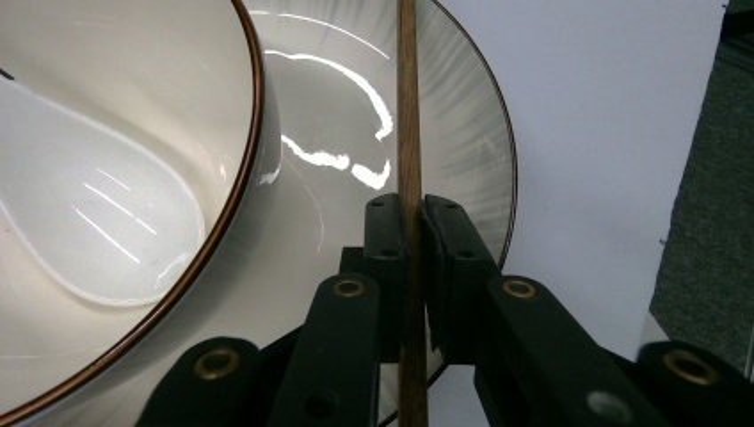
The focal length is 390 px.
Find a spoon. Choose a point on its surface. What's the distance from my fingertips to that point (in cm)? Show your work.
Where the fingertips would meet: pixel (407, 235), depth ≈ 11.2 cm
Spoon: pixel (96, 221), depth ≈ 10.6 cm
Ahead = object depth - fingertip depth = 10.6 - 11.2 = -0.6 cm
Right of the fingertips ≈ -8.6 cm
Down from the fingertips ≈ -0.4 cm
Straight-line distance = √(ahead² + right² + down²) = √((-0.6)² + (-8.6)² + (-0.4)²) = 8.6 cm
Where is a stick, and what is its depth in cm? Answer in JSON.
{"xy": [409, 134], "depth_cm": 11.3}
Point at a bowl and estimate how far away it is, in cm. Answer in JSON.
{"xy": [134, 107], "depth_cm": 12.6}
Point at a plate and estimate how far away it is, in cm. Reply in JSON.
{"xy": [472, 150], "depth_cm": 12.9}
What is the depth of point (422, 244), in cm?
9.7
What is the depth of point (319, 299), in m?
0.068
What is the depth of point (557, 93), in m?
0.162
